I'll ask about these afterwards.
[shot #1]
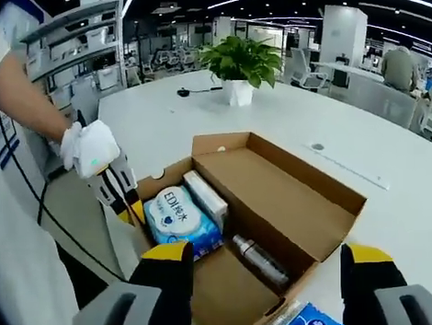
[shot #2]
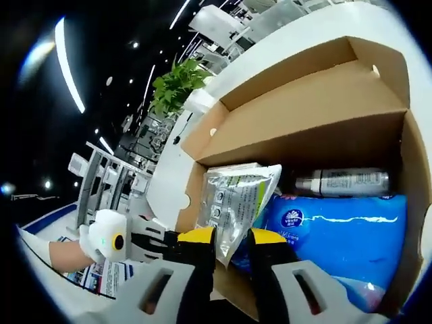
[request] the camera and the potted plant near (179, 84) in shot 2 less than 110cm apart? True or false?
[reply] True
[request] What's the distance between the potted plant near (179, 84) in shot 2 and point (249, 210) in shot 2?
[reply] Going straight from the potted plant near (179, 84) in shot 2 to point (249, 210) in shot 2 covers 68.2cm.
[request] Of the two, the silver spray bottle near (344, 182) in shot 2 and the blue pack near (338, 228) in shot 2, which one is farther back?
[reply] Of the silver spray bottle near (344, 182) in shot 2 and the blue pack near (338, 228) in shot 2, the one sitting further away is the silver spray bottle.
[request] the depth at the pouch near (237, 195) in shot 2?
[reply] The pouch near (237, 195) in shot 2 has a depth from the camera of 16.8cm.
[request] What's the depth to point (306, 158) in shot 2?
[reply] Point (306, 158) in shot 2 has a depth from the camera of 13.1cm.
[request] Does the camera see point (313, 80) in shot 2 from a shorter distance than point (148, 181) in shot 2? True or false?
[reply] True
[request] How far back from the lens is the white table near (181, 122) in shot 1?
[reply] The white table near (181, 122) in shot 1 appears at a camera distance of 77.0cm.
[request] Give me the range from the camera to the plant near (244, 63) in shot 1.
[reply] The plant near (244, 63) in shot 1 is at a depth of 72.2cm.
